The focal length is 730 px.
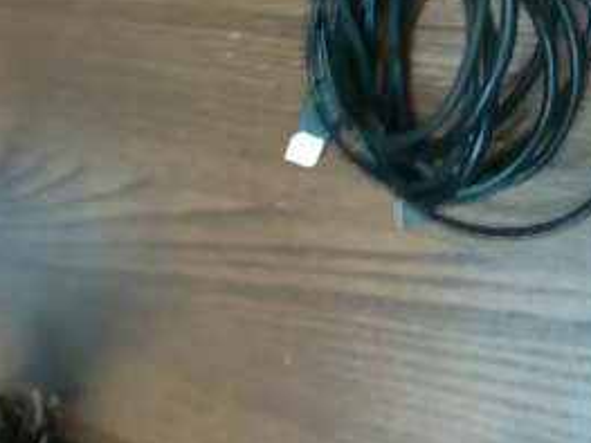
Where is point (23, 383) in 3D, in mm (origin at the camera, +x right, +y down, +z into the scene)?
(-187, 111, 521)

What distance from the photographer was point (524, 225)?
0.927ft

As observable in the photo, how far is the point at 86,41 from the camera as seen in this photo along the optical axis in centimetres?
38.0

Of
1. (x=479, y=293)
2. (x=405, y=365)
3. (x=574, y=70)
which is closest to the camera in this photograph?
(x=574, y=70)

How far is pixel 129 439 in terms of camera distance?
1.553 ft

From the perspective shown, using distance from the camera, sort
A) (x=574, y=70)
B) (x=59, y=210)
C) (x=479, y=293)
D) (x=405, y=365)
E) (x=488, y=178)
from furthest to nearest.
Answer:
(x=59, y=210)
(x=405, y=365)
(x=479, y=293)
(x=488, y=178)
(x=574, y=70)

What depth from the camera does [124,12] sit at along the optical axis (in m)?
0.359

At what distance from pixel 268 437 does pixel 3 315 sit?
0.216 m

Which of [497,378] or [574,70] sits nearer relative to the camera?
[574,70]

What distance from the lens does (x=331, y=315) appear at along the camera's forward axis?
0.351 meters

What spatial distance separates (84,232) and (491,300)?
0.242 metres

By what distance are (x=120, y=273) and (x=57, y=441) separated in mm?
167

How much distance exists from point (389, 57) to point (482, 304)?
0.110 meters

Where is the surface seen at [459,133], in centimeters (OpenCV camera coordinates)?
(6.0, -3.2, 26.2)

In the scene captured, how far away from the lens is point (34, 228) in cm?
45.5

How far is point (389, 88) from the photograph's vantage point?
0.933 feet

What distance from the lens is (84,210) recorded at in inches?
16.71

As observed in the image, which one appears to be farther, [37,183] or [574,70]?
[37,183]

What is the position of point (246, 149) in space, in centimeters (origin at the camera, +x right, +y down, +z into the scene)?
(-2.3, -3.4, 34.6)

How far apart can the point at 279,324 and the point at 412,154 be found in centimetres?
13.2

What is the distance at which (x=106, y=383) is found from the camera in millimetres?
468

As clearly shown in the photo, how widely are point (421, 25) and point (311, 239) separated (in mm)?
114
